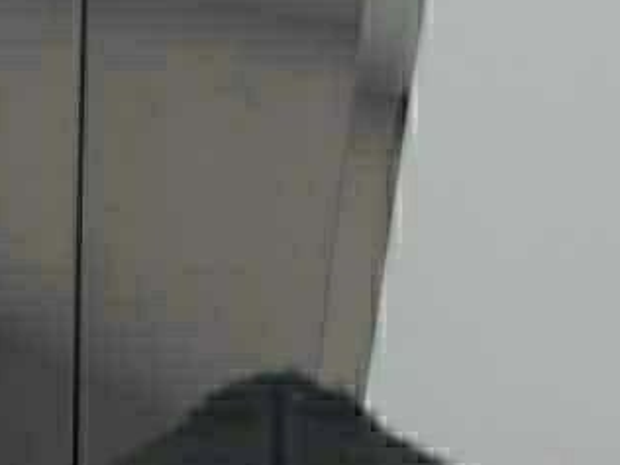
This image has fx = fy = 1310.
How long would a straight line from pixel (465, 144) to pixel (191, 285) be? [m] Leave out the unit.
Answer:
0.64
How long would a straight line from pixel (171, 201) to pixel (32, 193) be? [m] Leave out the unit.
Answer:
0.24
How long would a straight line from pixel (154, 197) to pixel (371, 165) be? [m] Leave out the unit.
Answer:
0.58
Is it the case that pixel (154, 197) is closer to the camera than pixel (465, 144)? Reply YES or NO.
Answer:
NO
Is it pixel (371, 165) or pixel (32, 193) that's closer to the camera?
Answer:
pixel (371, 165)
Report the depth value at pixel (534, 154). [m] Leave out the unit.
Answer:
0.84
How much distance separates the camera from pixel (171, 201)? [m] Leave out the unit.
Answer:
1.44
Compute the depth of pixel (191, 285) in camera coordinates. [m] Leave out the unit.
Answer:
1.45
